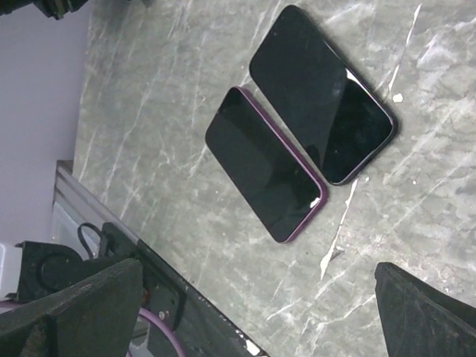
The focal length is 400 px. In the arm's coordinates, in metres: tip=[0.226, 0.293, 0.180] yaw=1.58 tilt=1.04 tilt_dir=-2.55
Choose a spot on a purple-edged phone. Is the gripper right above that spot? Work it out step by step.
Purple-edged phone: at (265, 165)
Where the gripper would land: (436, 234)
Error right in the image ≈ -0.148 m
Error up in the image ≈ 0.053 m
Image right, in the arm's axes = (cos(yaw), sin(yaw)) = (cos(1.58), sin(1.58)) = (-0.009, 1.000)
Image up, in the arm's axes = (-sin(yaw), cos(yaw)) = (-1.000, -0.009)
Move = error right × image right + error up × image up = -0.148 × (-0.009, 1.000) + 0.053 × (-1.000, -0.009) = (-0.052, -0.148) m
New position = tip + move = (0.226, 0.293) + (-0.052, -0.148) = (0.174, 0.145) m
Length of the move = √((-0.052)² + (-0.148)²) = 0.157 m
Lined up (within 0.02 m)? 0.157 ≥ 0.02, so no
